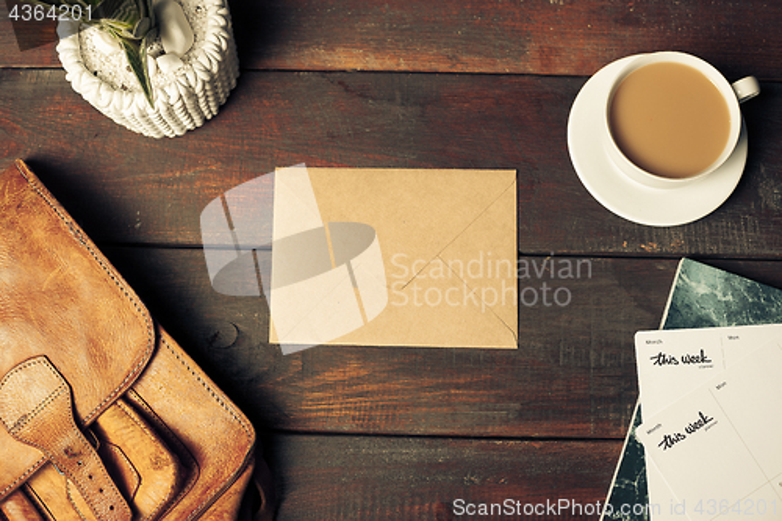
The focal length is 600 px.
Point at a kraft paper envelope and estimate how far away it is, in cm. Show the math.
Location: (394, 257)
Opposite edges: (272, 254), (513, 260)
Size in the image = √((513 − 272)² + (260 − 254)²) = 241 px
Physical size ≈ 17.9 cm
Distance from the camera = focal length × physical size / size in the image = 600 × 17.9 / 241 = 44.6 cm
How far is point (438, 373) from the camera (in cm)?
44.1
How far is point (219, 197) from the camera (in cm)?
45.4
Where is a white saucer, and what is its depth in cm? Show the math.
Location: (626, 186)
Opposite edges: (568, 122), (710, 211)
Size in the image = √((710 − 568)² + (211 − 122)²) = 168 px
Physical size ≈ 12.1 cm
Distance from the camera = focal length × physical size / size in the image = 600 × 12.1 / 168 = 43.2 cm
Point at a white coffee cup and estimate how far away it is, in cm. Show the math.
Location: (721, 86)
Opposite edges: (610, 158), (753, 77)
Size in the image = √((753 − 610)² + (158 − 77)²) = 164 px
Physical size ≈ 11.1 cm
Distance from the camera = focal length × physical size / size in the image = 600 × 11.1 / 164 = 40.6 cm
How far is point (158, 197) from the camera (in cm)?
45.3
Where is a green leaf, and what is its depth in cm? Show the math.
Location: (139, 63)
Opposite edges: (133, 39), (152, 107)
Size in the image = √((152 − 133)² + (107 − 39)²) = 71 px
Physical size ≈ 4.3 cm
Distance from the camera = focal length × physical size / size in the image = 600 × 4.3 / 71 = 36.3 cm
